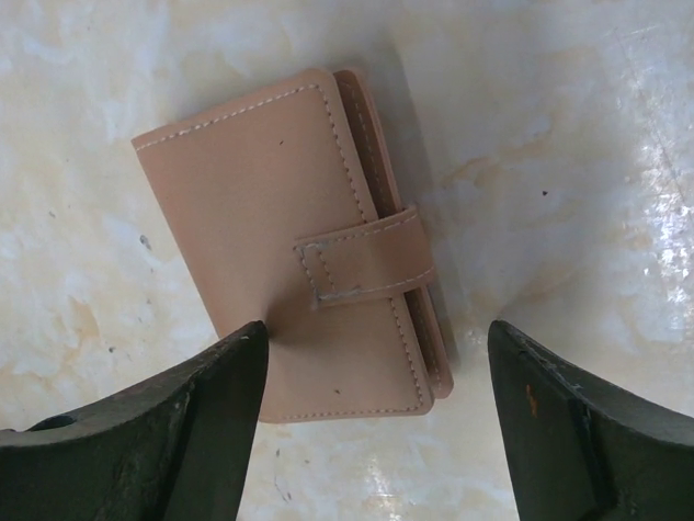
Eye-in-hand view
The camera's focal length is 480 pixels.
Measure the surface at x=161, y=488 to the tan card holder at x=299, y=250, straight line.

76 mm

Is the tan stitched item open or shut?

It is shut, with its strap folded over the front.

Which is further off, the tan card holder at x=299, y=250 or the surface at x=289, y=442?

The surface at x=289, y=442

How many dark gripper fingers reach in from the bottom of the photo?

Two fingers

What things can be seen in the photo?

A tan wallet-like item with pale stitching and two dark gripper fingers are seen over a pale, mottled surface.

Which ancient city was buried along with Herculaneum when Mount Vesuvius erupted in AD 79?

Pompeii was buried along with Herculaneum in that eruption.

